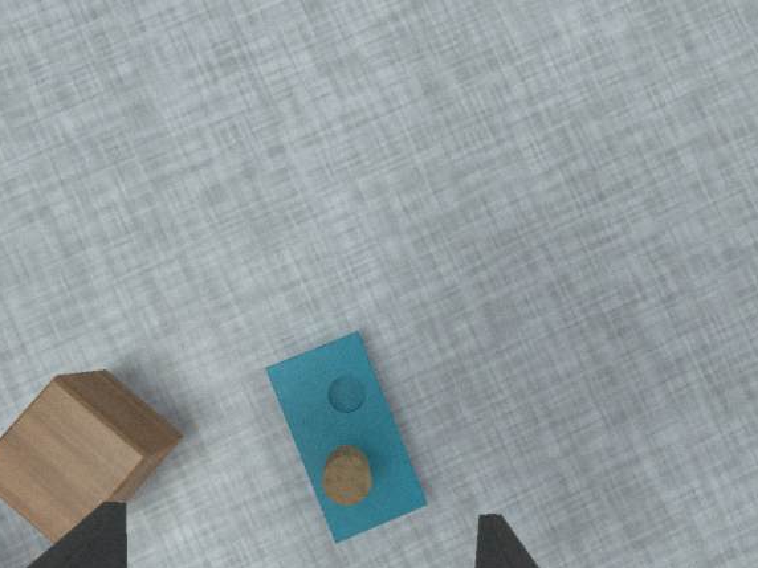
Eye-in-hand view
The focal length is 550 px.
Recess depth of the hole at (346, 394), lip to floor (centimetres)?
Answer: Roughly 0.4 cm
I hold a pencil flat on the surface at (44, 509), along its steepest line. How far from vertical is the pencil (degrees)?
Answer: Roughly 90 degrees
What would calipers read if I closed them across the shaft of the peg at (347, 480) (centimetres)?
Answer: Roughly 1.6 cm
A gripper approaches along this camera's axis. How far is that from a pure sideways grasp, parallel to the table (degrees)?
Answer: Roughly 83 degrees
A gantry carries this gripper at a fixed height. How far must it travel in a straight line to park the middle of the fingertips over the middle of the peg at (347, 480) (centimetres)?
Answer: Roughly 1.1 cm
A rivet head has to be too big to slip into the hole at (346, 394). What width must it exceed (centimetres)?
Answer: Roughly 1.3 cm
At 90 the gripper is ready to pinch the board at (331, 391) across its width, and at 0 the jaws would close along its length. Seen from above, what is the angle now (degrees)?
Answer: Roughly 66 degrees
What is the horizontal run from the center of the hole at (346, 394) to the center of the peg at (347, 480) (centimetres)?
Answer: Roughly 2.6 cm
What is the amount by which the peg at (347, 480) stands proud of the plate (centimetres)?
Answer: Roughly 1.8 cm
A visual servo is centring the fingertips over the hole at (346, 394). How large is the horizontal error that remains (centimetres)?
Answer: Roughly 3.1 cm
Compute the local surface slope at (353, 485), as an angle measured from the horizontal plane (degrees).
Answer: Roughly 0 degrees
